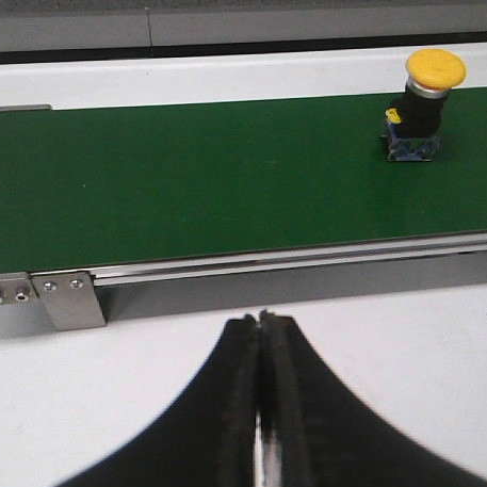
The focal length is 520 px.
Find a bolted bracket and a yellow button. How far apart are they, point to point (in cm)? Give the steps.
Bolted bracket: at (69, 299), depth ~ 33.8 cm
Yellow button: at (425, 104), depth ~ 36.0 cm
Offset in the image plane ~ 27.0 cm
Depth offset = 36.0 - 33.8 = 2.2 cm
Total distance = sqrt(offset in the image plane**2 + depth offset**2) = sqrt(27.0**2 + 2.2**2) = 27.1 cm
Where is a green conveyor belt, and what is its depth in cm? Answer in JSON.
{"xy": [182, 181], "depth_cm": 36.9}
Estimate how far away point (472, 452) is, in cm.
33.6
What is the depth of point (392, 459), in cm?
6.4
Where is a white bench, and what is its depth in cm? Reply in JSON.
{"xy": [469, 373], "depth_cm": 36.9}
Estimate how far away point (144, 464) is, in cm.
6.3
